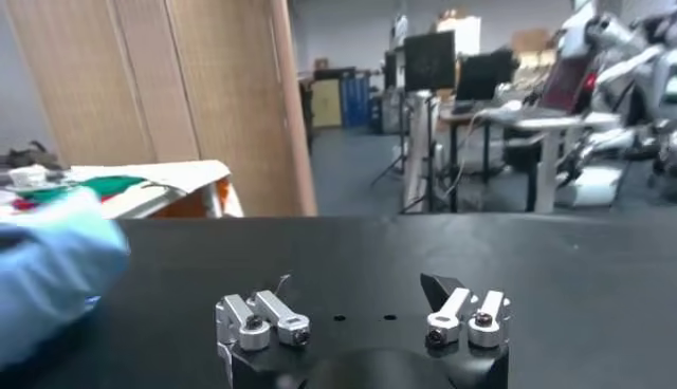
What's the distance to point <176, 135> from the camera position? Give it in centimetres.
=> 194.6
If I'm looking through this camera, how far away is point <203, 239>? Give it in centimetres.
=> 60.5
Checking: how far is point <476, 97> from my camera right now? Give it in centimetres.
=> 294.2
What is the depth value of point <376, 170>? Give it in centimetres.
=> 402.4
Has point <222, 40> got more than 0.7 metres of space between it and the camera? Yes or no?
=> Yes
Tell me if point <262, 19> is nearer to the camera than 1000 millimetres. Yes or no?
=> No
